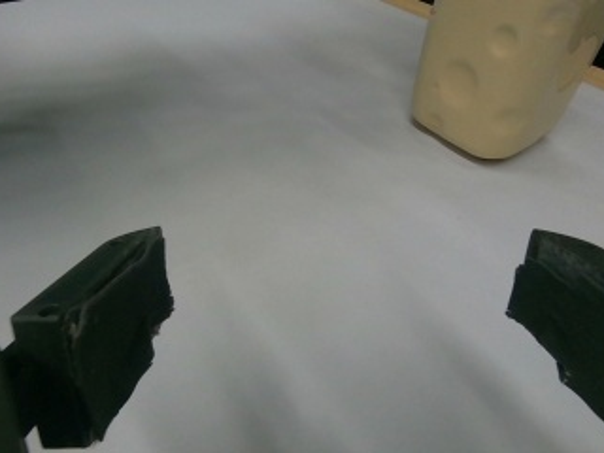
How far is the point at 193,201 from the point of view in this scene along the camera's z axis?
0.238 meters

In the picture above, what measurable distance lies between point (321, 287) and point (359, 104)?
0.582 ft

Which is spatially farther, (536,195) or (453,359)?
(536,195)

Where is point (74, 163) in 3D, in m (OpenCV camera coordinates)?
(-0.144, -0.040, 0.259)

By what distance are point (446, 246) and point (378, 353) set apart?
0.076 m

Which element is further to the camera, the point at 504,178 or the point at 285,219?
the point at 504,178

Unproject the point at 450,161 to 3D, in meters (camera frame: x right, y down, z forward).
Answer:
(0.098, -0.043, 0.272)

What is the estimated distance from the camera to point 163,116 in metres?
0.300

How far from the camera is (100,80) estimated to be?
1.103 ft

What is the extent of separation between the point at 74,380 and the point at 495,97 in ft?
0.809

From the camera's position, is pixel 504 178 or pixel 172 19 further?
pixel 172 19

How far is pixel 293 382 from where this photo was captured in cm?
16.5

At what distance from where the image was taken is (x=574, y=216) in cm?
23.8

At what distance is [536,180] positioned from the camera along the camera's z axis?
0.260 metres

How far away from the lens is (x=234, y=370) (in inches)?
6.60

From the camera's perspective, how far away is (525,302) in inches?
3.34

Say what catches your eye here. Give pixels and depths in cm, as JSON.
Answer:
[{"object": "cream cup", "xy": [506, 78], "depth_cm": 22.6}]

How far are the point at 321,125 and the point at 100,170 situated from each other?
151 mm
